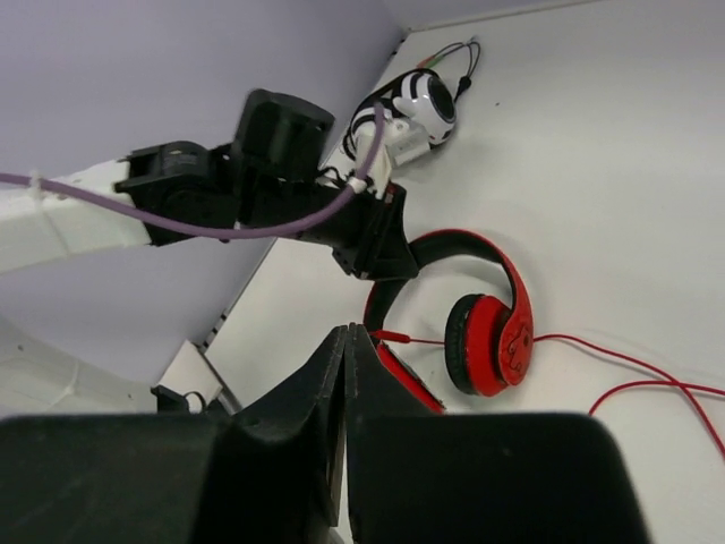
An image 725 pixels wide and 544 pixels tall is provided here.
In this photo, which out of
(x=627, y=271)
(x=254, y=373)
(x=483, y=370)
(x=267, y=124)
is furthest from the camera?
(x=254, y=373)

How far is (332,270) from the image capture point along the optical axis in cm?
64.9

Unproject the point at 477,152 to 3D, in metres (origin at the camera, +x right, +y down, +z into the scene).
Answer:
(0.143, -0.156, 0.569)

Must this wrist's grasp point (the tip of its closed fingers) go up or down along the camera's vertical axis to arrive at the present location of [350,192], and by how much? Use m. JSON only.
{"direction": "up", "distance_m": 0.089}

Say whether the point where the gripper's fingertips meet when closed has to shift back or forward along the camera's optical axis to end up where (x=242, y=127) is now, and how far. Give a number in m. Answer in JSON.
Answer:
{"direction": "forward", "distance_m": 0.192}

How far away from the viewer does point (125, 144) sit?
0.68m

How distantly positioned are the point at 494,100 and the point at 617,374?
394 millimetres

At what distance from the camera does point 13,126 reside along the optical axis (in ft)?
1.96

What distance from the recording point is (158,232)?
0.35 meters

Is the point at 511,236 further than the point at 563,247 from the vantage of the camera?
Yes

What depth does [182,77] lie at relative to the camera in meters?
0.69

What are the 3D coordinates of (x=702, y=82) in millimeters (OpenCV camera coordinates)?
(319, -182, 418)

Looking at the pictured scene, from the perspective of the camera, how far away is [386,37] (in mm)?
870

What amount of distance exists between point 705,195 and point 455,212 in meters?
0.25

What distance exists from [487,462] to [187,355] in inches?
33.47

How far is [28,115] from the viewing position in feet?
1.98

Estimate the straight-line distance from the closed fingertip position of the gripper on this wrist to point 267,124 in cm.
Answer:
23.7

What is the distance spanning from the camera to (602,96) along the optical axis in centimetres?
48.3

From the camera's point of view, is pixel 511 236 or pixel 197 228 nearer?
pixel 197 228

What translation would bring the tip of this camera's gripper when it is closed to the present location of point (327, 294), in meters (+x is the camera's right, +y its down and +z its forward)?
(-0.047, 0.007, 0.482)

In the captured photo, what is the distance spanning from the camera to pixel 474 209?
530mm

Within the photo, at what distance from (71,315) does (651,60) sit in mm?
862

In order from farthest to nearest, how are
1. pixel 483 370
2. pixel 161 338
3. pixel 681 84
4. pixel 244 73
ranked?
1. pixel 161 338
2. pixel 244 73
3. pixel 681 84
4. pixel 483 370

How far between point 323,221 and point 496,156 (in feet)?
0.88

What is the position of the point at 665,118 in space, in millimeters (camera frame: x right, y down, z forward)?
(289, -151, 424)

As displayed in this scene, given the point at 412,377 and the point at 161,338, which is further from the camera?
the point at 161,338

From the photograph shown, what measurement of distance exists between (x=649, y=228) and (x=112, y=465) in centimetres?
44.9
